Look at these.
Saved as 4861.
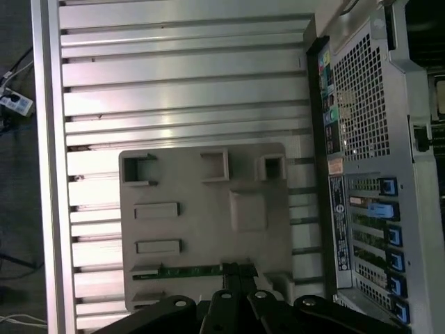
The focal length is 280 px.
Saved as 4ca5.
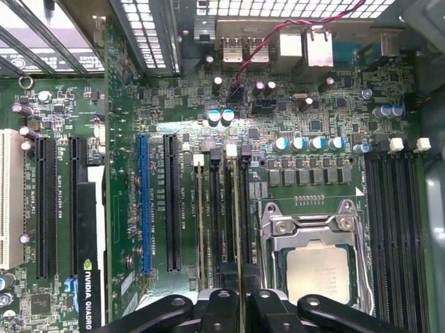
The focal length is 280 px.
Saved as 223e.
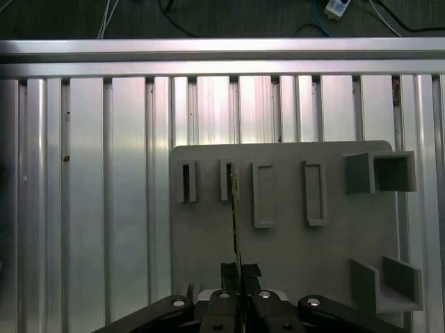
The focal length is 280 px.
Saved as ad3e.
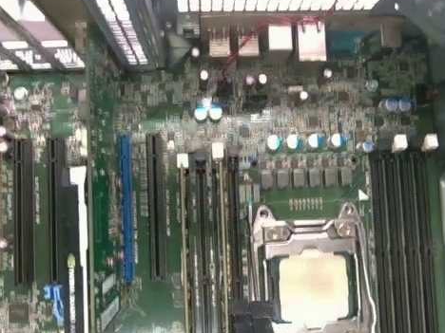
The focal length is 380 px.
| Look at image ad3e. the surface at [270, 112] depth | 248 millimetres |
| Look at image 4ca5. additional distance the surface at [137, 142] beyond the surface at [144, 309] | 71 millimetres |
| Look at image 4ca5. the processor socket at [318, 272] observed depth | 185 millimetres |
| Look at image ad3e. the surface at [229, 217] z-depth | 239 millimetres |
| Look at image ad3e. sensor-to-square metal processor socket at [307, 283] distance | 232 millimetres |
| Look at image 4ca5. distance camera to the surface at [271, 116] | 197 millimetres |
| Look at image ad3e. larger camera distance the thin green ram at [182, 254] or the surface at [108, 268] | The thin green ram at [182, 254] |
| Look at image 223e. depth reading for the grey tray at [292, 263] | 249 millimetres |
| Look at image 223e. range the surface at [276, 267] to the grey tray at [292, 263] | 15 millimetres |
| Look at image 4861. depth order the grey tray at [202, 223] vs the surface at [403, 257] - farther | The grey tray at [202, 223] |
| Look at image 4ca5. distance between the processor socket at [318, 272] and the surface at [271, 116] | 113 millimetres |
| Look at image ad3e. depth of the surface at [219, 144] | 226 millimetres |
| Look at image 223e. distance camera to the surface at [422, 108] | 266 millimetres |
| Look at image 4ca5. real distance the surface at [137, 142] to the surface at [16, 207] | 87 millimetres |
